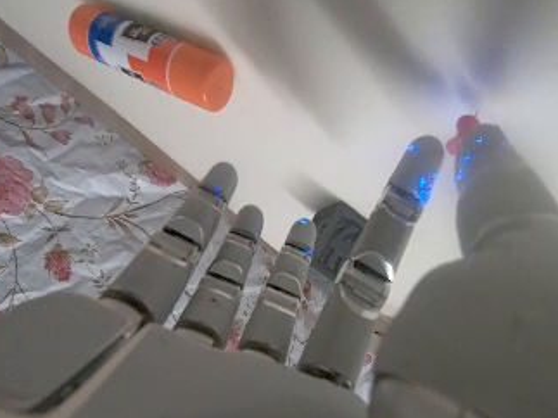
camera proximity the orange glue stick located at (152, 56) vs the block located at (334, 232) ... The orange glue stick
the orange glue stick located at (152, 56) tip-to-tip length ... 10.3 cm
